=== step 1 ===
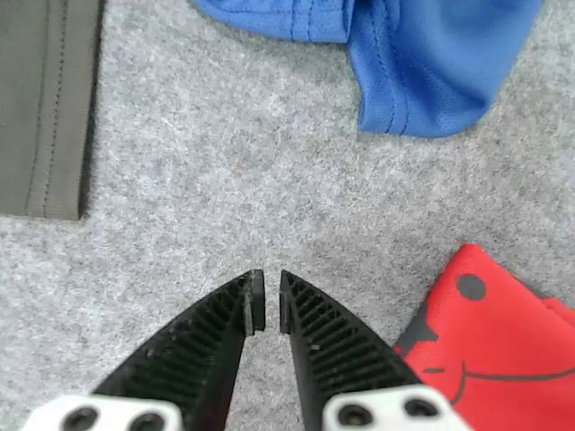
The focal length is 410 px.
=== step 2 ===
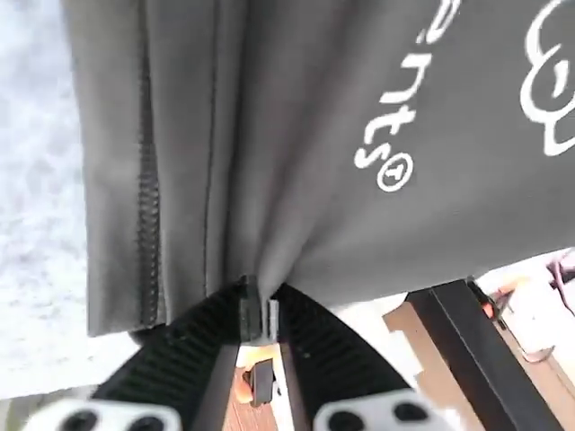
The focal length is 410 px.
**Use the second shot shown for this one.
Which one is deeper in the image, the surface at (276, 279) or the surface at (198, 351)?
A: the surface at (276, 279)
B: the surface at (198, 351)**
A

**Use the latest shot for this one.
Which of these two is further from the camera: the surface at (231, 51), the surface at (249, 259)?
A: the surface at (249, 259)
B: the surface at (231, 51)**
A

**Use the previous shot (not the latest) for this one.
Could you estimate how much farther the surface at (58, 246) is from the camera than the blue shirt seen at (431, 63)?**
2.1 cm.

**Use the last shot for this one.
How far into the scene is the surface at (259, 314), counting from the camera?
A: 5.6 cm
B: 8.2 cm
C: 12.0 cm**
C

